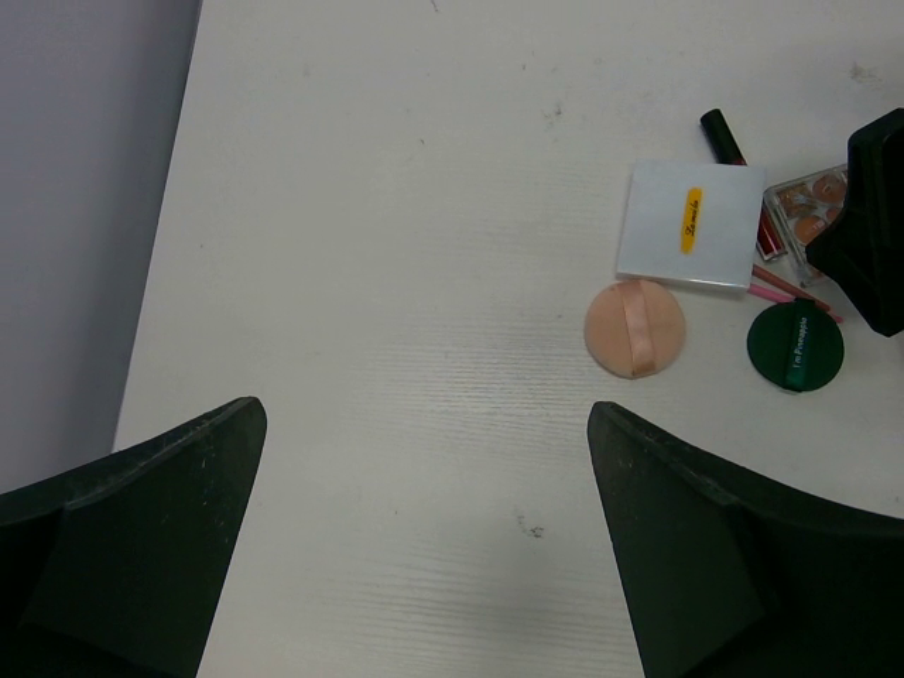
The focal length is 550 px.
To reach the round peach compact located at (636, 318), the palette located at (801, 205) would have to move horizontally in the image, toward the left.
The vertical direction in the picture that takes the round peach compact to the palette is up.
